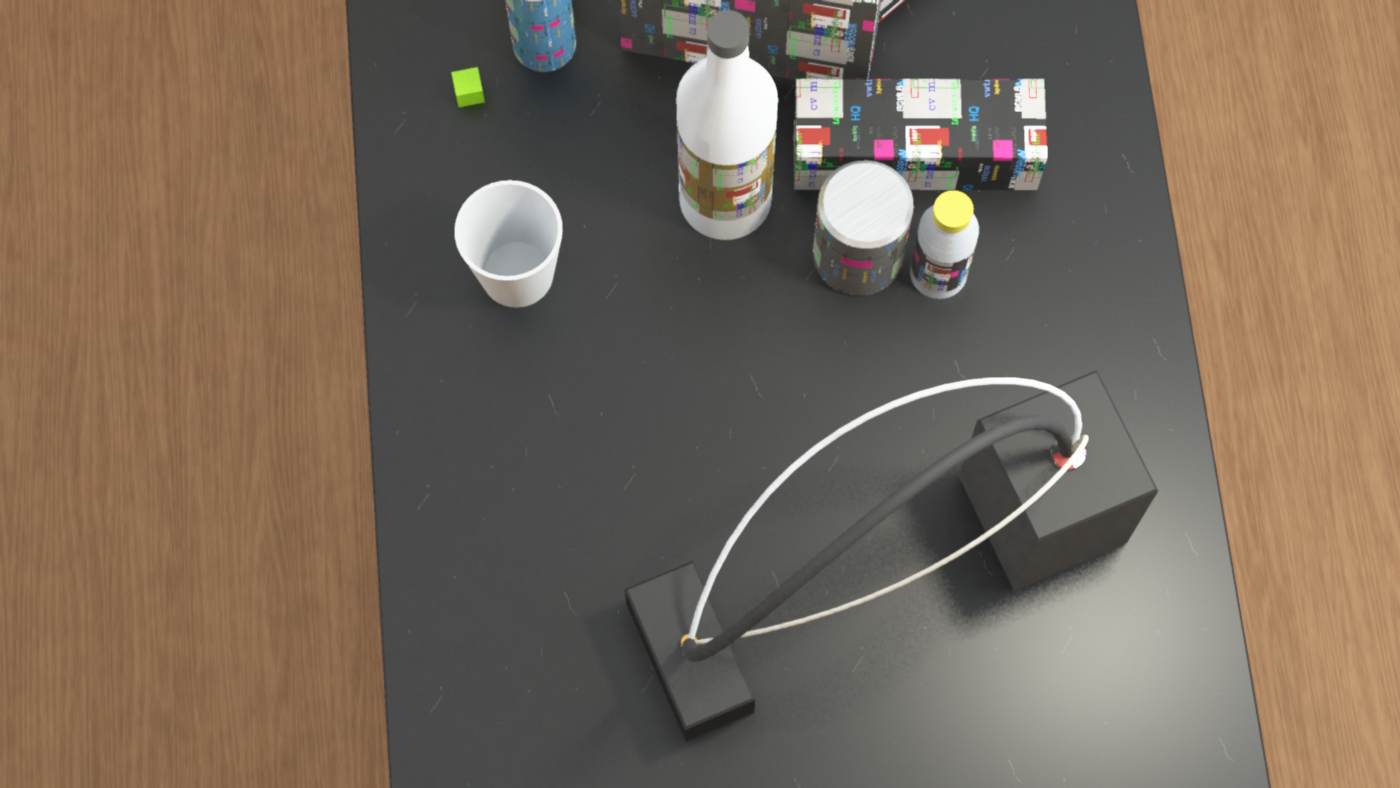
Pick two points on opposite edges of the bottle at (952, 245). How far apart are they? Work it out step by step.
Physical span ≈ 4.6 cm
Edges: (916, 237), (973, 251)
Apparent span = √((973 - 916)² + (251 - 237)²) = 59 px
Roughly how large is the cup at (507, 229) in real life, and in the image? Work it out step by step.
Physical span ≈ 9.5 cm
Edges: (481, 189), (547, 289)
Apparent span = √((547 - 481)² + (289 - 189)²) = 120 px
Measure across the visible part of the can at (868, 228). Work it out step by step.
Physical span ≈ 7.2 cm
Edges: (816, 220), (907, 235)
Apparent span = √((907 - 816)² + (235 - 220)²) = 92 px
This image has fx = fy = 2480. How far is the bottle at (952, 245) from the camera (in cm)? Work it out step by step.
Depth = focal length · physical span / apparent span = 2480 · 4.6 / 59 = 193.4 cm
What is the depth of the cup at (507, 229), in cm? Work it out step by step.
Depth = focal length · physical span / apparent span = 2480 · 9.5 / 120 = 196.3 cm
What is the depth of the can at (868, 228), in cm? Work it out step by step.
Depth = focal length · physical span / apparent span = 2480 · 7.2 / 92 = 194.1 cm
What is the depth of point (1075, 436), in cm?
180.4
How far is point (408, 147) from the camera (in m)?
2.063
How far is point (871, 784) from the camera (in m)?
1.891
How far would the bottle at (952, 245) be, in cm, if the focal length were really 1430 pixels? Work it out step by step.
Depth = focal length · physical span / apparent span = 1430 · 4.6 / 59 = 111.5 cm
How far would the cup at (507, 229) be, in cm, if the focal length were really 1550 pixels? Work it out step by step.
Depth = focal length · physical span / apparent span = 1550 · 9.5 / 120 = 122.7 cm
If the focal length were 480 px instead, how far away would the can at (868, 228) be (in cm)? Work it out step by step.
Depth = focal length · physical span / apparent span = 480 · 7.2 / 92 = 37.6 cm
